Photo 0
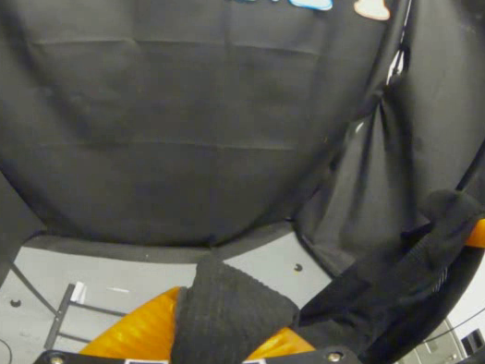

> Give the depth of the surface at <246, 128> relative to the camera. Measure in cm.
99.0
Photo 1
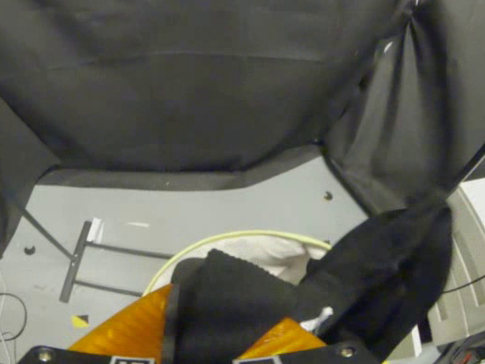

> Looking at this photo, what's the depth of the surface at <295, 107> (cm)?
101.9
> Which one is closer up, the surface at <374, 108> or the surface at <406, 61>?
surface at <406, 61>
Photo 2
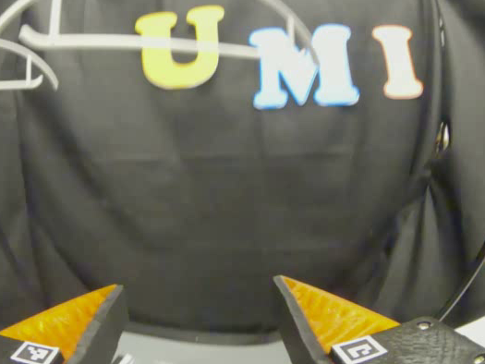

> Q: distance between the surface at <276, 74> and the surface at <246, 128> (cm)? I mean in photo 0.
23.3
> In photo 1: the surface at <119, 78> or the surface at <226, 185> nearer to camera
surface at <119, 78>
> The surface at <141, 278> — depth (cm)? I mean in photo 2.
110.4
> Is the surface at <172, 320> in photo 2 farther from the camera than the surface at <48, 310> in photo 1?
yes
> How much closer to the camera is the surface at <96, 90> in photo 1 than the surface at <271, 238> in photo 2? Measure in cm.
24.8
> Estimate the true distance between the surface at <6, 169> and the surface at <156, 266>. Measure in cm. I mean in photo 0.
73.1
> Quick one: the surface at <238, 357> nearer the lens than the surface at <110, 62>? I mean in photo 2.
no
